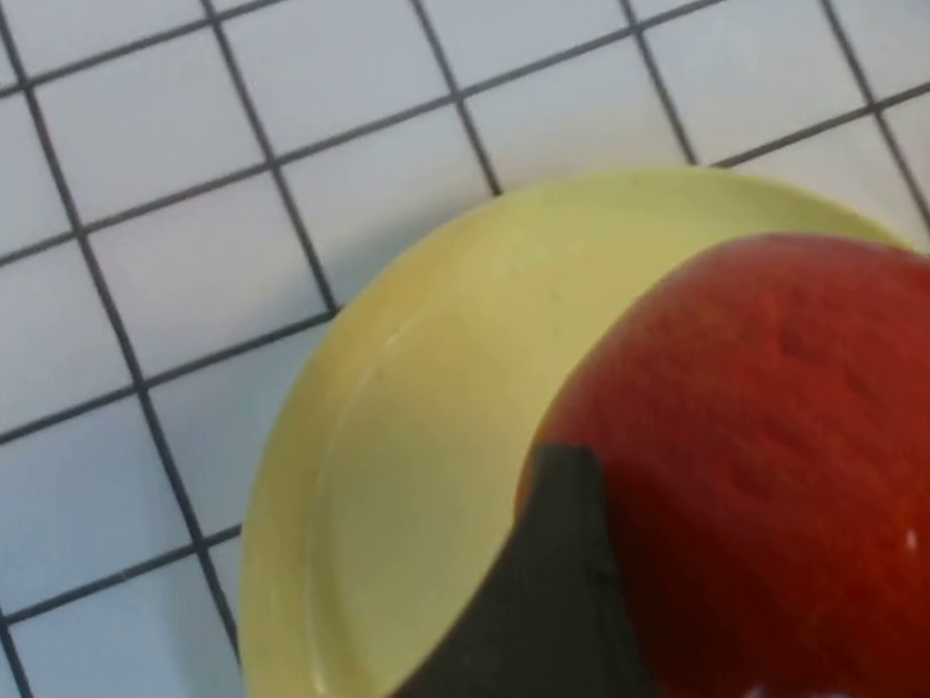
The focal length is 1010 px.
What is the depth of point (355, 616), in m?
0.24
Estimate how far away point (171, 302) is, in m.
0.25
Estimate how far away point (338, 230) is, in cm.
25.4
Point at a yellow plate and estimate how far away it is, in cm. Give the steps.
Position in the image: (410, 431)
Endpoints: (239, 612), (734, 174)
Span in the image = √((734 − 239)² + (612 − 174)²) = 661 px
Real span ≈ 14.9 cm
Distance = focal length × real span ÷ span in the image = 1010 × 14.9 ÷ 661 = 22.8 cm
